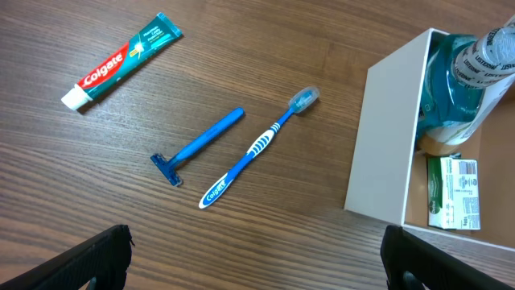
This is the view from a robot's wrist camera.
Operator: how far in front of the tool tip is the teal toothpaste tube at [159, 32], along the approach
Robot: Something like 9.7 inches.
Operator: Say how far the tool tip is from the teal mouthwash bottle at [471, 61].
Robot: roughly 8.0 inches
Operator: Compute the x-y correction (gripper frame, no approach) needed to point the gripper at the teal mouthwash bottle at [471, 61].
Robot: Shift 6.1 inches right and 1.8 inches up.
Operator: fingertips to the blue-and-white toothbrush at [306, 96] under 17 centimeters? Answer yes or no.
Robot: no
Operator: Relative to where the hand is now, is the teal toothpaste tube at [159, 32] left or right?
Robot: Left, as far as I can tell.
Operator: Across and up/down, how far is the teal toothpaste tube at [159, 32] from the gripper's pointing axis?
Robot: Shift 4.3 inches left and 2.3 inches up.
